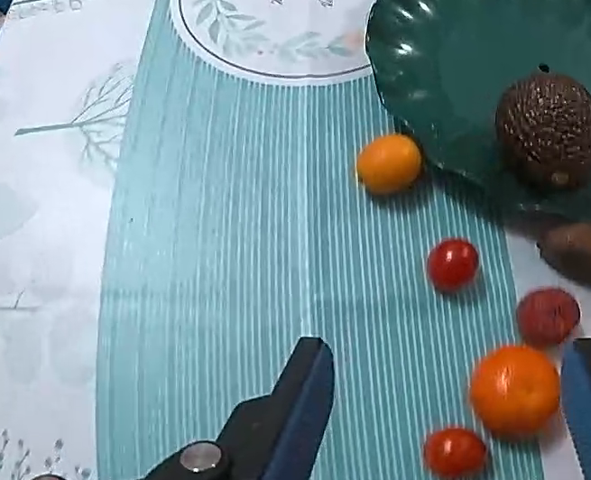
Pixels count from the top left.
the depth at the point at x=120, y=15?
38.1 centimeters
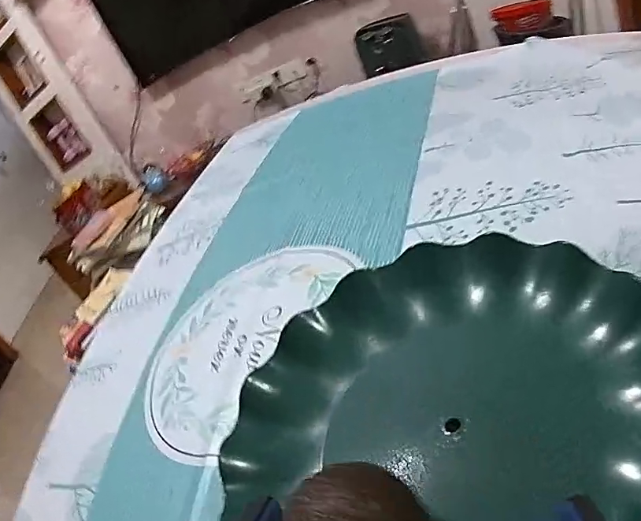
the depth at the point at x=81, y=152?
235.4 centimeters
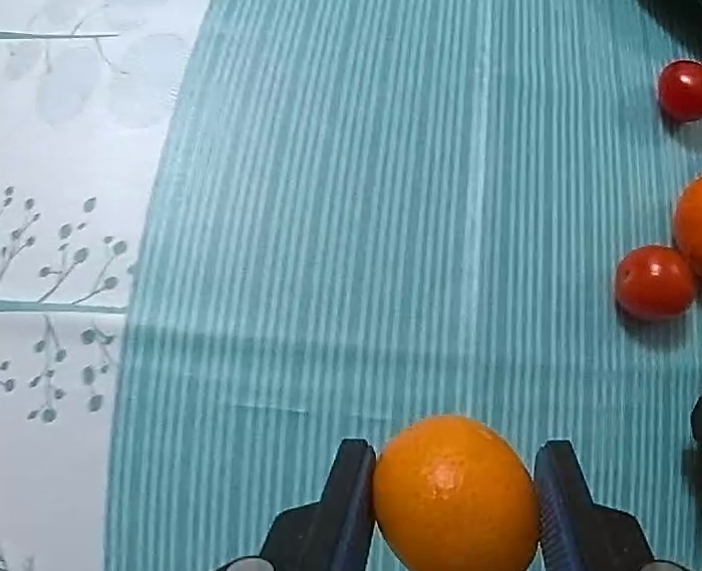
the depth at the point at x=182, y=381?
19.6 centimeters
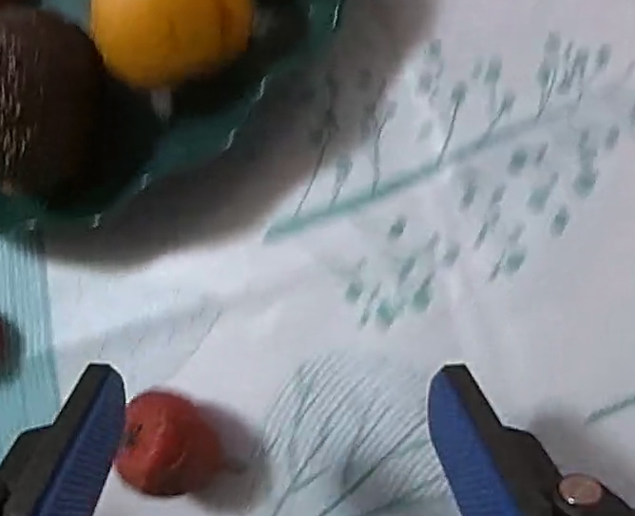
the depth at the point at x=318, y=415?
16.5 centimeters
